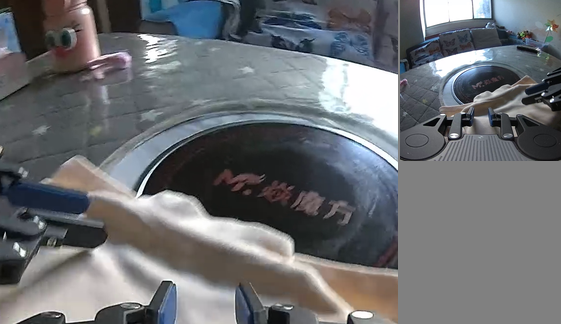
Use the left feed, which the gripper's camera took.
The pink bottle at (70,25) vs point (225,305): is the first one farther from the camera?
Yes.
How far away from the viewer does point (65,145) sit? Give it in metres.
Approximately 0.365m.
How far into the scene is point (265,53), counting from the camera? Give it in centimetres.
Approximately 55.6cm.
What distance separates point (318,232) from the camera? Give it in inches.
Approximately 9.5in.
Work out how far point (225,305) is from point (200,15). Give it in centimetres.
Approximately 154.6cm.
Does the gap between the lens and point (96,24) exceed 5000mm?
No.
